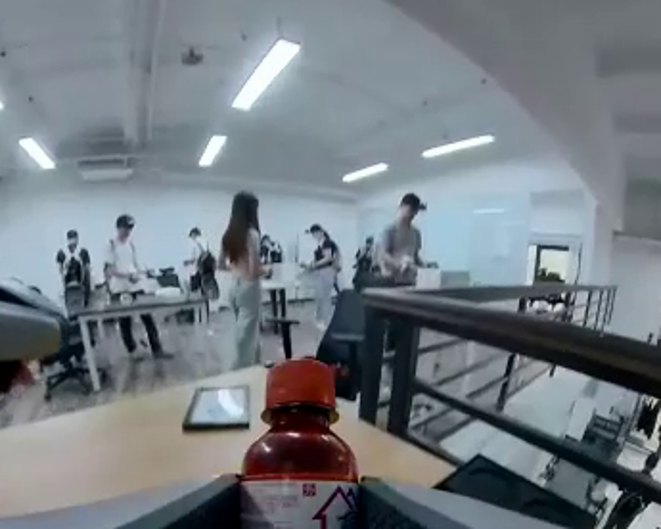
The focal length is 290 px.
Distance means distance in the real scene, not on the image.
Judging from the image, how far is the spot at pixel <317, 227> from the spot at pixel <81, 393>?
Answer: 12.7ft
How far back from the lens is the spot at pixel <453, 211>?
Answer: 18.2ft
So how far is the bottle located at <301, 526> from the spot at pixel <382, 152>?
Answer: 23.0ft
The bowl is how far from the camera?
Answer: Not in the image
